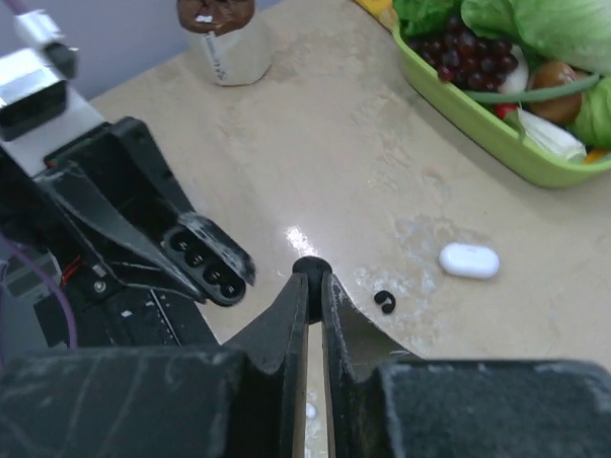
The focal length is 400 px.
Q: At what distance from the camera does point (35, 333) appear?
A: ~48.4 centimetres
Q: Quick check: how far is point (543, 189) from point (22, 262)?
A: ~68.5 centimetres
Q: Camera-to-point (538, 152) range?
A: ~43.7 centimetres
Q: What distance separates point (165, 309) from the camera?
A: ~48.7 centimetres
Q: Point (35, 333) from point (84, 9), distance?
A: ~46.9 centimetres
Q: How far away from the viewer does point (22, 262) sit?
A: ~52.8 centimetres
Q: What is the distance between the camera and point (84, 9)?
A: ~60.2 centimetres
